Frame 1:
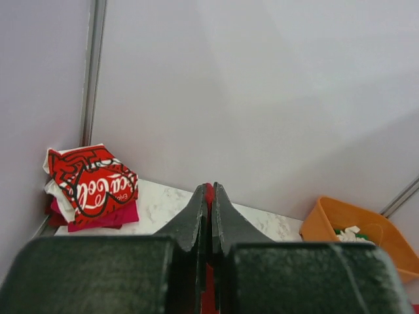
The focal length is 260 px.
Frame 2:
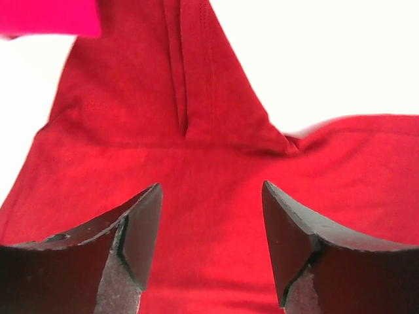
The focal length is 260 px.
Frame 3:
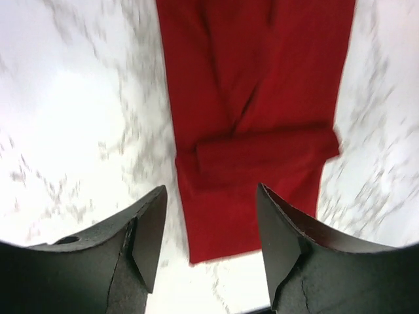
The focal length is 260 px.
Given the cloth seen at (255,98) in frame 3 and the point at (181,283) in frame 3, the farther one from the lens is the point at (181,283) in frame 3.
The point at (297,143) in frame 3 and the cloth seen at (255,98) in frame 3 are 0.07 m apart.
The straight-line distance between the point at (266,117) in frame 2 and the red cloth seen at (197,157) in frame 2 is 0.07 m.
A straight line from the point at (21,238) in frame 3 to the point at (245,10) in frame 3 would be 0.31 m long.
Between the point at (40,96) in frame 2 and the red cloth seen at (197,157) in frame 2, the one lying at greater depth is the red cloth seen at (197,157) in frame 2.
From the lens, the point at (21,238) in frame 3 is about 0.26 m away.
